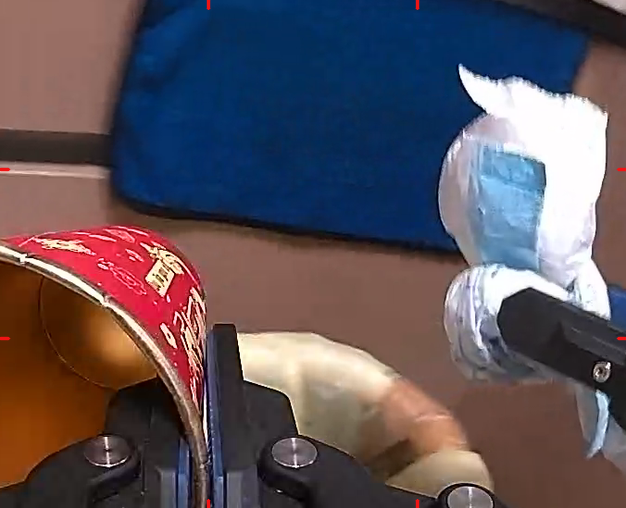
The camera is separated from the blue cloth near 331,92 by 37.3 centimeters.
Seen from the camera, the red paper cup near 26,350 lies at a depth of 13.2 centimeters.
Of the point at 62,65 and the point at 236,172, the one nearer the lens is the point at 62,65.
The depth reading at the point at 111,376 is 14.4 centimeters.
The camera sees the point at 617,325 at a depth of 14.0 centimeters.
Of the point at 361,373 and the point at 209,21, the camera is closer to the point at 209,21.
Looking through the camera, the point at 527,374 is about 17.0 centimeters away.
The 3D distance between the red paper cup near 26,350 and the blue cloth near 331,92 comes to 28.9 centimeters.
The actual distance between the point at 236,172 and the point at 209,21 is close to 10.5 centimeters.
